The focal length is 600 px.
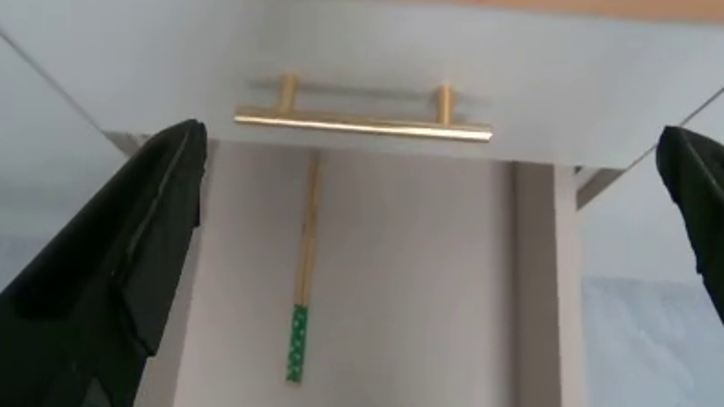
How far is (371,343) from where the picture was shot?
0.576 meters

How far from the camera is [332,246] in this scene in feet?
1.965

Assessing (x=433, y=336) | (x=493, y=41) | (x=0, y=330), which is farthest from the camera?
(x=433, y=336)

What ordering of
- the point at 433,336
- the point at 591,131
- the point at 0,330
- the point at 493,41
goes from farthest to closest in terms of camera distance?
the point at 433,336 → the point at 591,131 → the point at 493,41 → the point at 0,330

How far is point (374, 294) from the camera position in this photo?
0.586 meters

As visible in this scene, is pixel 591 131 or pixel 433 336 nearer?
pixel 591 131

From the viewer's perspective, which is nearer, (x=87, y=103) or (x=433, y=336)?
(x=87, y=103)

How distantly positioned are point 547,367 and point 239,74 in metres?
0.326

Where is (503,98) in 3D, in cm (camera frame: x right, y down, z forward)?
(8.8, -6.6, 36.7)

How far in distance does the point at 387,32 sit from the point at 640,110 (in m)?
0.187

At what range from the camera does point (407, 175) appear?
0.615 meters

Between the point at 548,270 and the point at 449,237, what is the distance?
0.436 feet

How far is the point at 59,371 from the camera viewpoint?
72mm

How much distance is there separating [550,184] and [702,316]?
606mm

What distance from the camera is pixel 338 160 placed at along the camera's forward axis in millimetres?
621

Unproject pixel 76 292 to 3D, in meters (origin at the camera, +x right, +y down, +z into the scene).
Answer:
(-0.039, 0.012, 0.085)

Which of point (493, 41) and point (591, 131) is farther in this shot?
point (591, 131)

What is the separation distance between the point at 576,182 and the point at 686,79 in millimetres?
209

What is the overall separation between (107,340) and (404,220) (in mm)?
525

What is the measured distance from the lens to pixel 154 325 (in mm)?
99

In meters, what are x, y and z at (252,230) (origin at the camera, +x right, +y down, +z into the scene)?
(-0.108, 0.025, 0.604)

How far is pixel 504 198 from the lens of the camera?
601 mm

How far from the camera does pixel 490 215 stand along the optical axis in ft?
1.970
